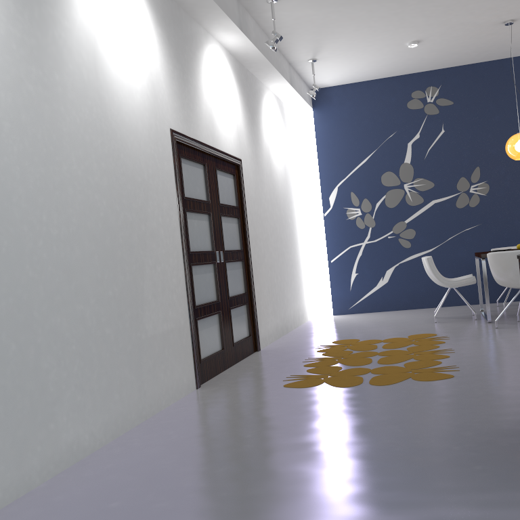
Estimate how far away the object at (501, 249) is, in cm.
722.0
